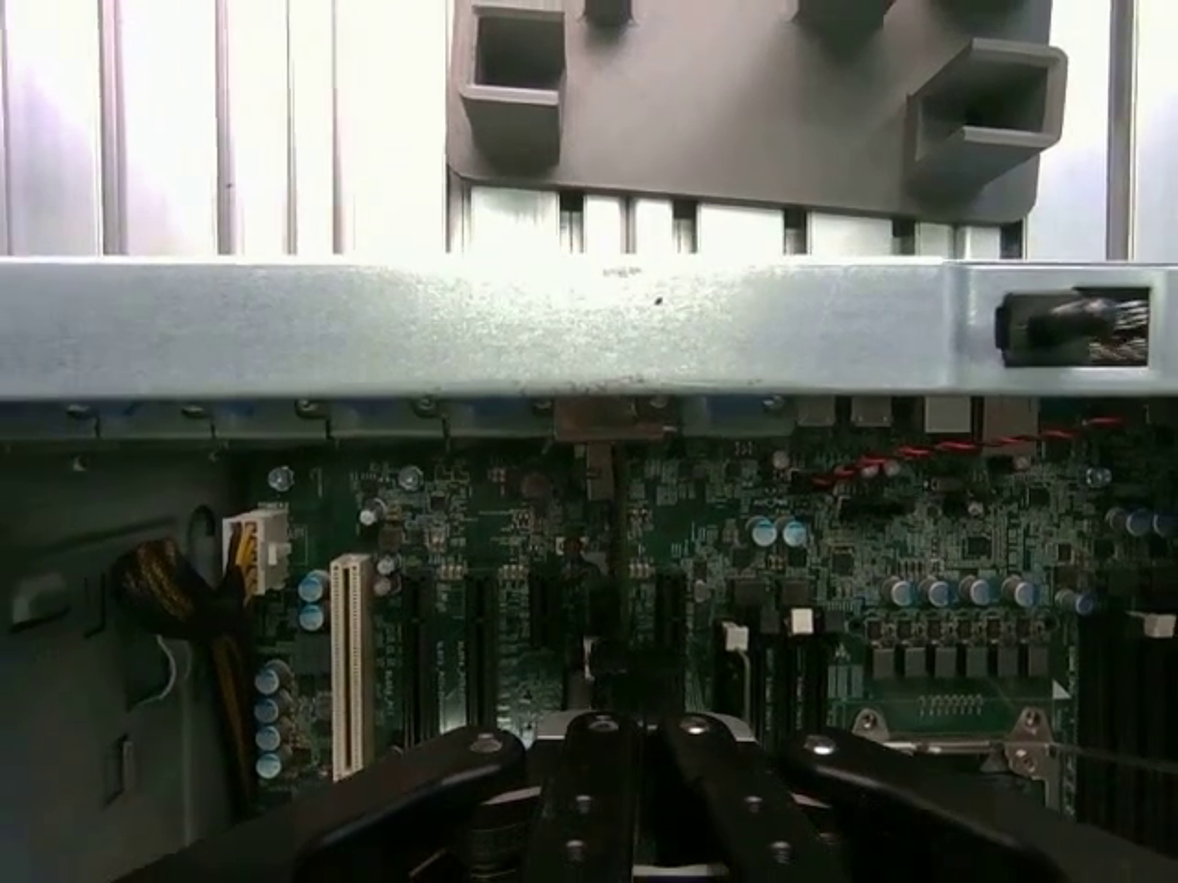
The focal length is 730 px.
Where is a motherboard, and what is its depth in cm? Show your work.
Position in the image: (889, 584)
Endpoints: (254, 607), (1103, 607)
Apparent size = 1103 - 254 = 849 px
Actual size ≈ 28.1 cm
Distance = focal length · actual size / apparent size = 730 · 28.1 / 849 = 24.2 cm
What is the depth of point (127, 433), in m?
0.126
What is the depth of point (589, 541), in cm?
23.7
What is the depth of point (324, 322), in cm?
8.5
